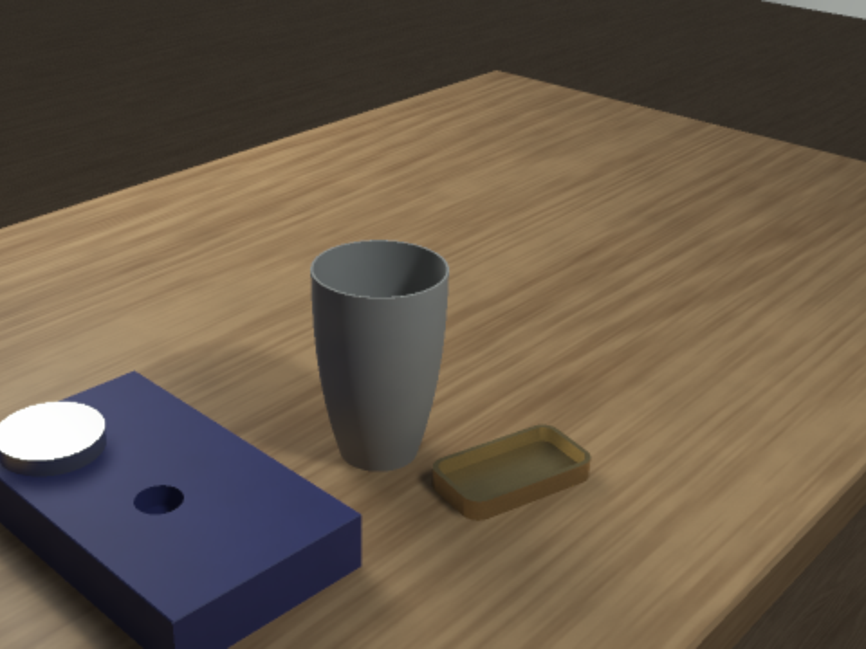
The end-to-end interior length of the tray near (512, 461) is 3 inches.
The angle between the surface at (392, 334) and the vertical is 2°.
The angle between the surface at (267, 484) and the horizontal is 0°.
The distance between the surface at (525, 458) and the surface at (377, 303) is 5 inches.
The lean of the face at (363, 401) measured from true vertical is 7°.
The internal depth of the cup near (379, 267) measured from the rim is 4 inches.
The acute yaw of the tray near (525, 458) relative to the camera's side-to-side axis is 33°.
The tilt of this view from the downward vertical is 62°.
